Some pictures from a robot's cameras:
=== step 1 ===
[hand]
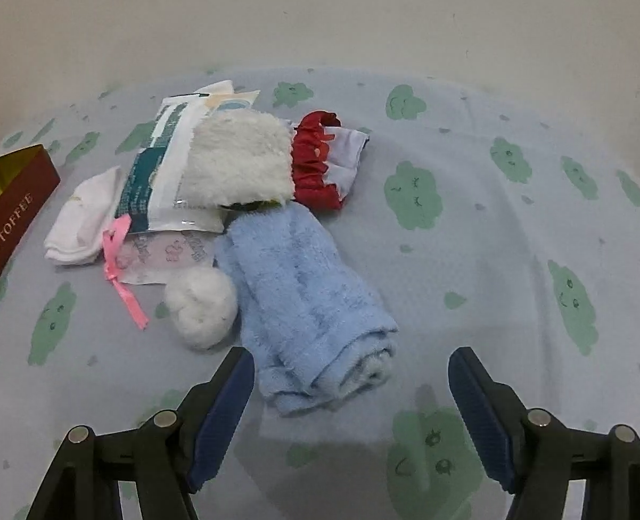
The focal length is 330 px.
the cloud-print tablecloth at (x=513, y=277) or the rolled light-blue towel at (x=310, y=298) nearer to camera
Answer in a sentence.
The nearer one is the rolled light-blue towel.
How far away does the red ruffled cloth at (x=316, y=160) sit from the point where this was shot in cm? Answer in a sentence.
I'd say 21.9cm.
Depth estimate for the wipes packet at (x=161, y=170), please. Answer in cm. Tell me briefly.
Somewhere near 20.4cm.
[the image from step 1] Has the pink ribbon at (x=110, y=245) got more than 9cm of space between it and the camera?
yes
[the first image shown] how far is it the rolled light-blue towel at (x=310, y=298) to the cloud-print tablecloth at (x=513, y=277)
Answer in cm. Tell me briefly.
Approximately 13.4cm.
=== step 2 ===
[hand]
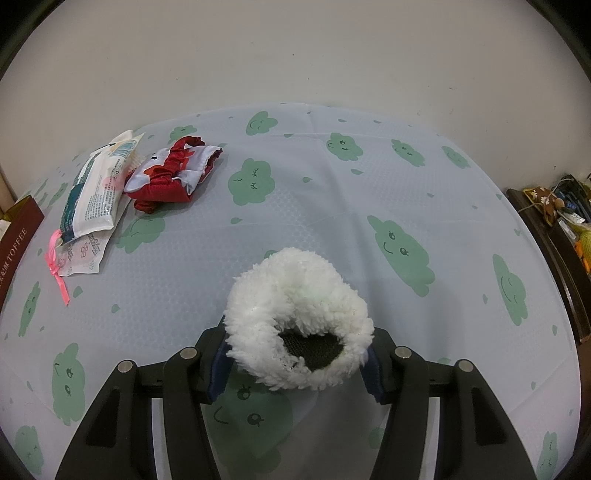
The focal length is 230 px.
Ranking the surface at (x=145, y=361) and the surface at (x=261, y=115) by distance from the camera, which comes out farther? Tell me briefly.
Looks like the surface at (x=261, y=115).
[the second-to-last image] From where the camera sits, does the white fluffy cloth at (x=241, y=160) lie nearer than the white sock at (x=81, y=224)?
yes
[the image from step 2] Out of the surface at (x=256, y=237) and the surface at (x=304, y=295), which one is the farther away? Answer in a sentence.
The surface at (x=256, y=237) is further.
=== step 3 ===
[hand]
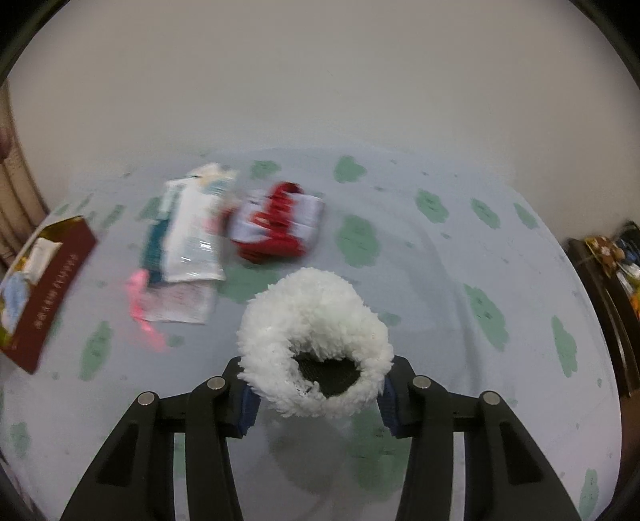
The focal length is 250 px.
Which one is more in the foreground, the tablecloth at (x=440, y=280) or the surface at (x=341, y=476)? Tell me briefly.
Looks like the surface at (x=341, y=476).
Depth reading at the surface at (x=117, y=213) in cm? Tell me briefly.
30.6cm or so.
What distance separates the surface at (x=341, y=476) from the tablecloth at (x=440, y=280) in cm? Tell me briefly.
About 17.6cm.
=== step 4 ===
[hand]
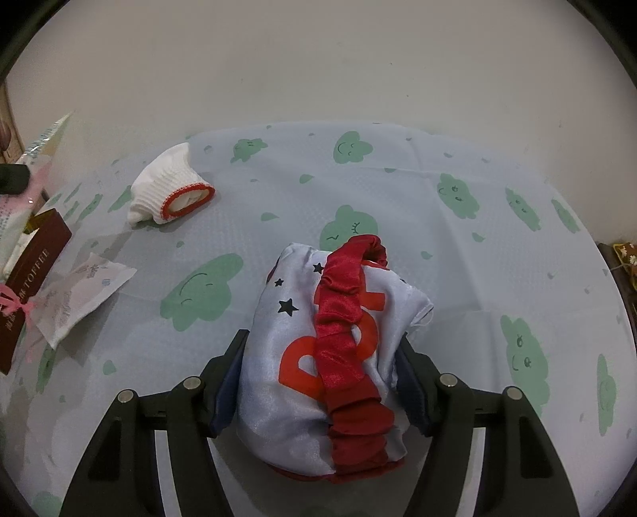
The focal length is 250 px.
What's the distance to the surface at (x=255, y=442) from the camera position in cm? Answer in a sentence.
The camera is 7.1cm from the surface at (x=255, y=442).
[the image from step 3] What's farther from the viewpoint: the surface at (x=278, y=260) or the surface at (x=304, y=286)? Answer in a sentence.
It's the surface at (x=278, y=260).
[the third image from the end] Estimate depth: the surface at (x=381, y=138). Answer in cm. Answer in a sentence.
The depth is 27.4cm.
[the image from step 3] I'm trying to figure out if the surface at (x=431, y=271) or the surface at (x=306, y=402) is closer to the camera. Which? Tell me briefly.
Looks like the surface at (x=306, y=402).
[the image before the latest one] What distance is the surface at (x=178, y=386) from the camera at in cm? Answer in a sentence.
It's roughly 14.4cm from the lens.
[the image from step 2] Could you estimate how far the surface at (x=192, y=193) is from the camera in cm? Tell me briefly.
Around 18.2cm.
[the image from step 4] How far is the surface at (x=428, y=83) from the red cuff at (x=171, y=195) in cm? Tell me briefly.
Around 32.7cm.
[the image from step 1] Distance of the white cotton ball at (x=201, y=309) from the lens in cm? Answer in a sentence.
That's 14.5cm.
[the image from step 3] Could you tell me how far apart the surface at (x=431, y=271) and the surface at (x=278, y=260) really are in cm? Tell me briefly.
Straight line: 14.2cm.
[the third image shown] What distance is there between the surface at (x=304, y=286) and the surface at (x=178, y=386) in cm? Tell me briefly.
Best guess: 13.4cm.
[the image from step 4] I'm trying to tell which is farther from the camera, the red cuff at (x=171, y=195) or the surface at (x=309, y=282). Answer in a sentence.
The farther one is the red cuff at (x=171, y=195).
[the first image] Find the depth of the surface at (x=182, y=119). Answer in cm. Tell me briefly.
About 22.3cm.
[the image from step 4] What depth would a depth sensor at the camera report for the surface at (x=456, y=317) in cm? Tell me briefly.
Looks like 12.2cm.
